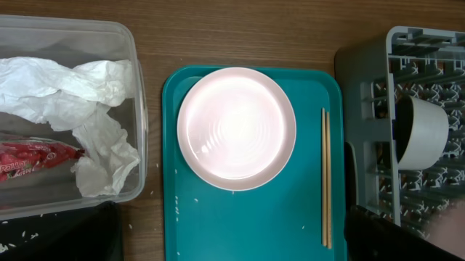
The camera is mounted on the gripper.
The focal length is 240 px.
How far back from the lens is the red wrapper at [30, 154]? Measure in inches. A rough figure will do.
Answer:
10 in
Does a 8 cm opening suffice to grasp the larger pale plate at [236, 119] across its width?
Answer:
no
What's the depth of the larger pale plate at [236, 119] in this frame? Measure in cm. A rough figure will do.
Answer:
38 cm
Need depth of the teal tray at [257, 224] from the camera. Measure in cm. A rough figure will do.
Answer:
38 cm
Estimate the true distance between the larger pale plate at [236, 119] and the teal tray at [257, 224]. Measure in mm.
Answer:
174 mm
